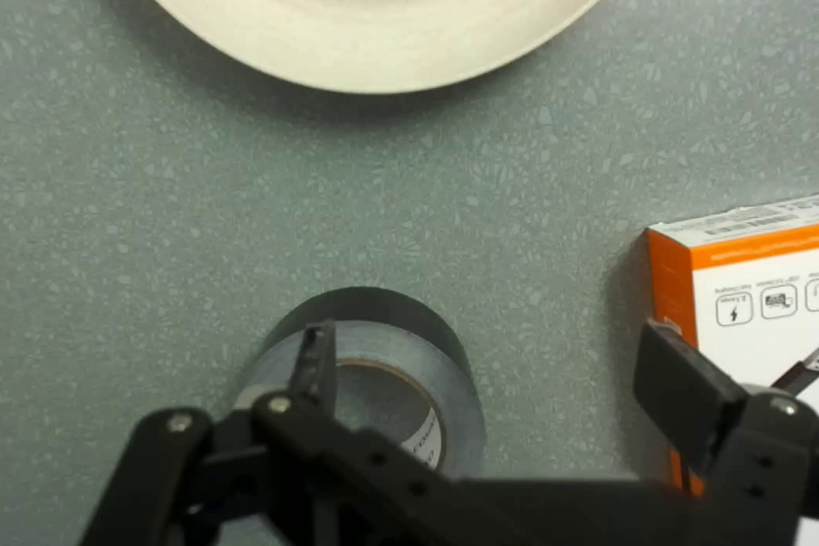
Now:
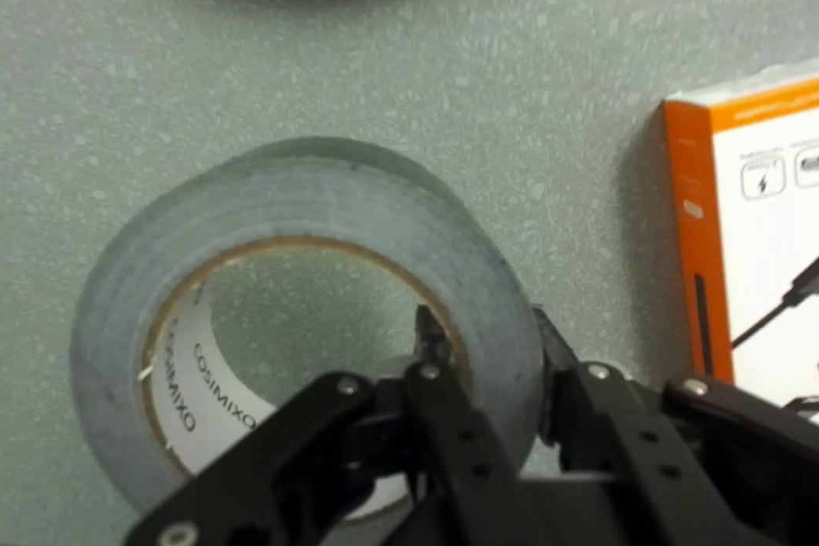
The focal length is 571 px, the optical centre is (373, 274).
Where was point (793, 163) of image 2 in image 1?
[759, 298]
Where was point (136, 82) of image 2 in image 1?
[173, 182]
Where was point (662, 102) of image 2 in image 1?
[645, 230]
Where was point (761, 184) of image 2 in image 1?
[733, 314]
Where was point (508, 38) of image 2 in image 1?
[515, 167]
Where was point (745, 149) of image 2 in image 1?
[719, 284]
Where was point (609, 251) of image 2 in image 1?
[596, 354]
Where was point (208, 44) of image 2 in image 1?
[244, 153]
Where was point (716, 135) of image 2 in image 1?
[695, 271]
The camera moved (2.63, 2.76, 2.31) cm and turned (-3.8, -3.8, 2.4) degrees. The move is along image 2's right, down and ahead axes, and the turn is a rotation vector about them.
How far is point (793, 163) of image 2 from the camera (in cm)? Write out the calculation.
In image 1: (759, 298)
Lens distortion: small
Corrected for the turn = (759, 298) rotated by (3.8, 3.8, -2.4) degrees = (817, 243)
Shift in y = 243 - 163 = 80 px
Pixels from centre = 243 - 274 = -31 px
Depth = (focal length × move down - pixels from centre × move ahead) / shift = (571 × 2.76 - (-31) × 2.31) / 80 = (1575.96 - (-71.61)) / 80 = 1647.57 / 80 = 20.6 cm
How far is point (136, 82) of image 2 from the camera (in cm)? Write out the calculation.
In image 1: (173, 182)
Lens distortion: small
Corrected for the turn = (173, 182) rotated by (3.8, 3.8, -2.4) degrees = (208, 153)
Shift in x = 208 - 136 = 72 px
Pixels from centre = 208 - 373 = -165 px
Depth = (focal length × move right - pixels from centre × move ahead) / shift = (571 × 2.63 - (-165) × 2.31) / 72 = (1501.73 - (-381.15)) / 72 = 1882.88 / 72 = 26.2 cm
